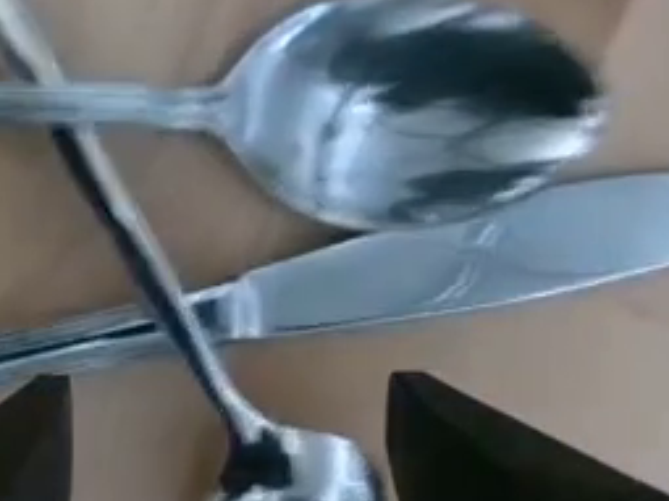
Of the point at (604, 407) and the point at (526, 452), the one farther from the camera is the point at (604, 407).
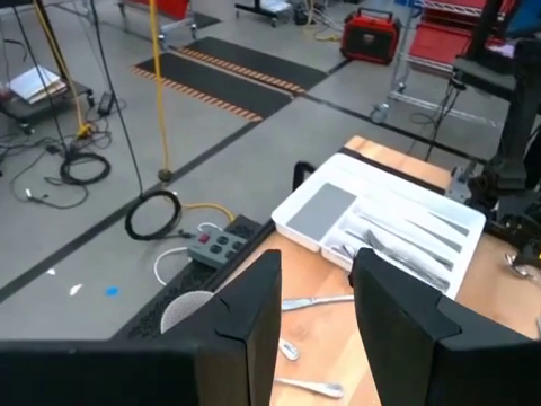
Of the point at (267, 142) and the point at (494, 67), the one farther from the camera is the point at (267, 142).
